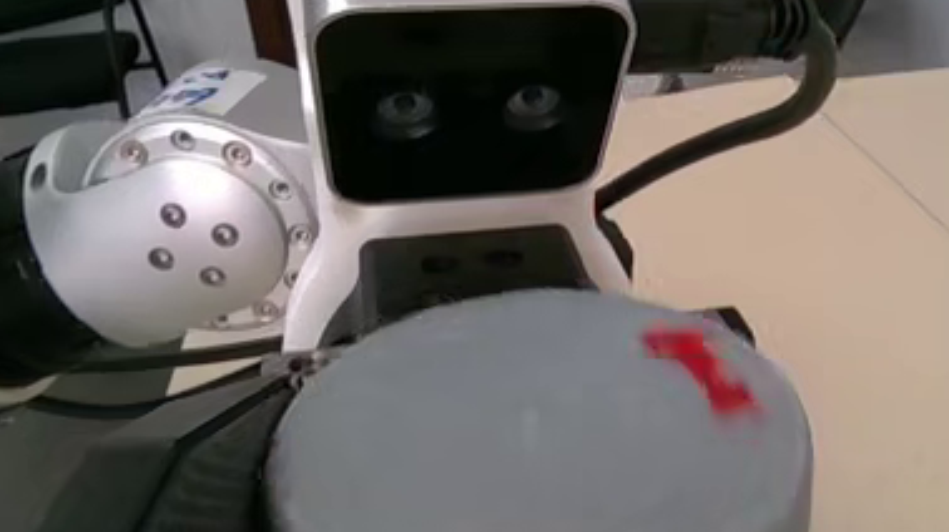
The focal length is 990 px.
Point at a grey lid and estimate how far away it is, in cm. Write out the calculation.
Position in the image: (523, 508)
Opposite edges: (273, 524), (809, 461)
Size in pixels = √((809 − 273)² + (524 − 461)²) = 540 px
True size ≈ 4.4 cm
Distance = focal length × true size ÷ size in pixels = 990 × 4.4 ÷ 540 = 8.1 cm
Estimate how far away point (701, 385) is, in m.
0.087
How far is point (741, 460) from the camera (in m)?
0.079
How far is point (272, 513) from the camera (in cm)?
8.2
